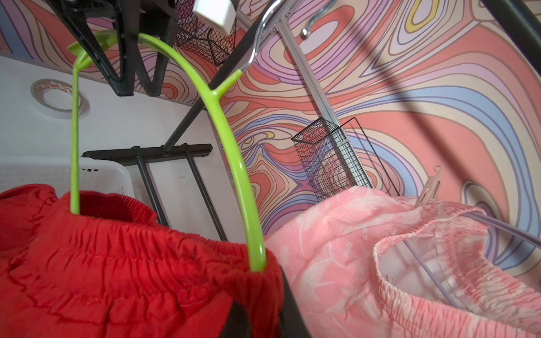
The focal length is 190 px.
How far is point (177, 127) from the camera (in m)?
0.535
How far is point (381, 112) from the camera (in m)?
0.523
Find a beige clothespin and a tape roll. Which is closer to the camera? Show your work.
Beige clothespin: pixel (431, 189), depth ≈ 32.7 cm
Tape roll: pixel (44, 88), depth ≈ 46.0 cm
Depths: 32.7 < 46.0
Closer to the camera: beige clothespin
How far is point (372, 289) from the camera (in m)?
0.243
